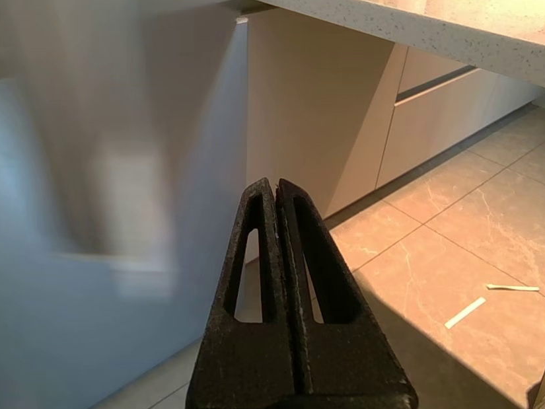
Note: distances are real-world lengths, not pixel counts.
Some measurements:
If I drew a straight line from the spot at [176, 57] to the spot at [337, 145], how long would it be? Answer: About 0.669 meters
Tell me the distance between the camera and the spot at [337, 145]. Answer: About 1.235 meters
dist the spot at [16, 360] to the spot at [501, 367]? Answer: About 1.120 meters
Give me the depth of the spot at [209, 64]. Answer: About 0.707 meters
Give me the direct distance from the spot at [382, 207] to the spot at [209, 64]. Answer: About 1.061 meters
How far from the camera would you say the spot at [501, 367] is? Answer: About 1.134 meters
